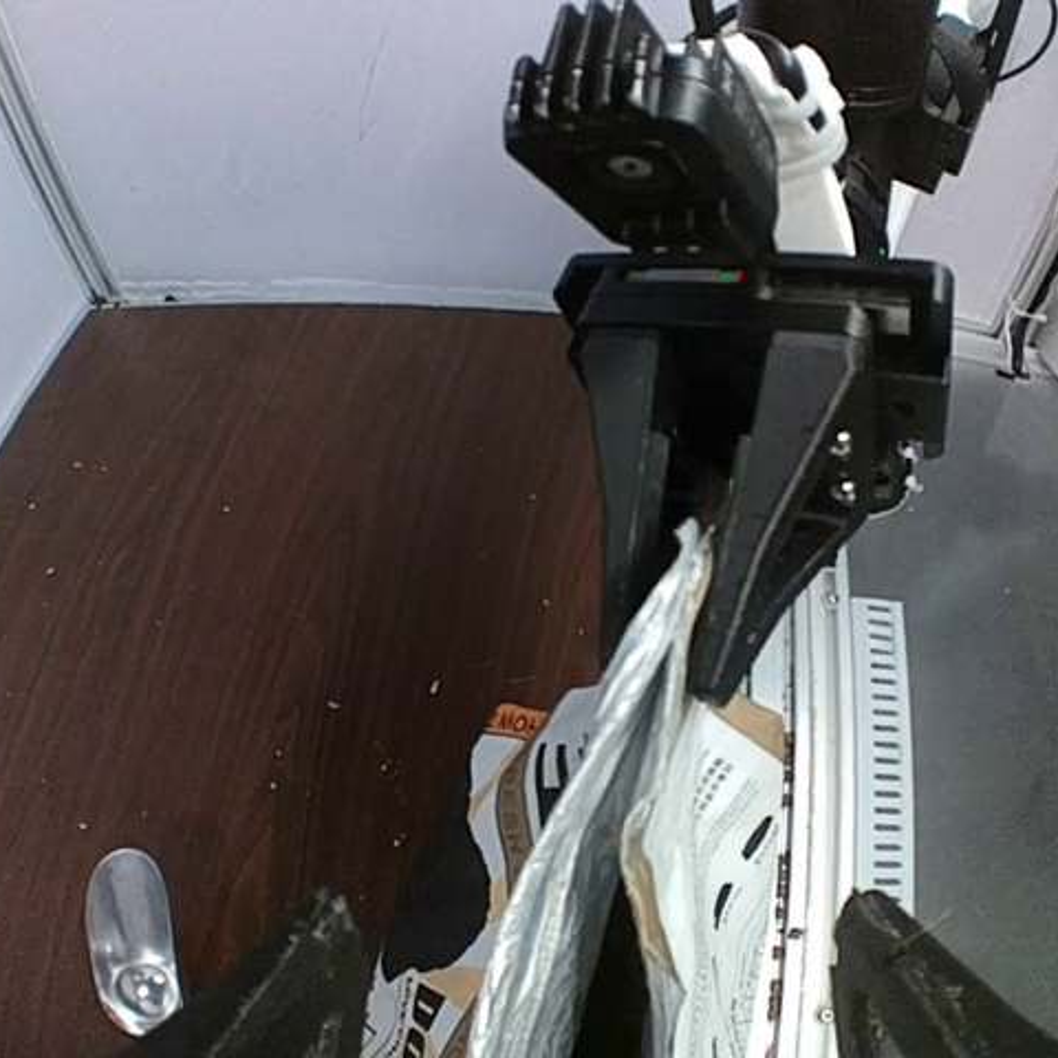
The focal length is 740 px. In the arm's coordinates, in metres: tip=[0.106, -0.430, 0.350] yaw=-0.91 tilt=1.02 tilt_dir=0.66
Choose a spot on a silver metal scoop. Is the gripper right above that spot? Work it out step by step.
Silver metal scoop: pixel (126, 898)
Spot straight below the gripper: (600, 980)
Gap right in the picture ≈ -0.268 m
Gap up in the picture ≈ 0.014 m
Picture right, in the arm's axes = (cos(yaw), sin(yaw)) = (cos(-0.91), sin(-0.91)) = (0.614, -0.790)
Picture up, in the arm's axes = (-sin(yaw), cos(yaw)) = (0.790, 0.614)
Move = gap right × picture right + gap up × picture up = -0.268 × (0.614, -0.790) + 0.014 × (0.790, 0.614) = (-0.153, 0.220) m
Goal = tip + move = (0.106, -0.430) + (-0.153, 0.220) = (-0.047, -0.210) m
Distance to move = √((-0.153)² + 0.220²) = 0.268 m
Lined up (within 0.02 m)? 0.268 ≥ 0.02, so no
